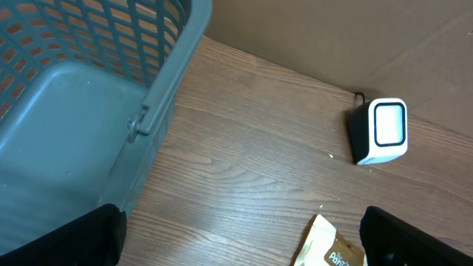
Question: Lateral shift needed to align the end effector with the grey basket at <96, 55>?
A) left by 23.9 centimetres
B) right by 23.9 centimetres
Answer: A)

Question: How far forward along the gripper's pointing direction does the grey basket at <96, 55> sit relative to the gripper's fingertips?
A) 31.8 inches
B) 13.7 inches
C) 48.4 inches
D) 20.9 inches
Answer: B)

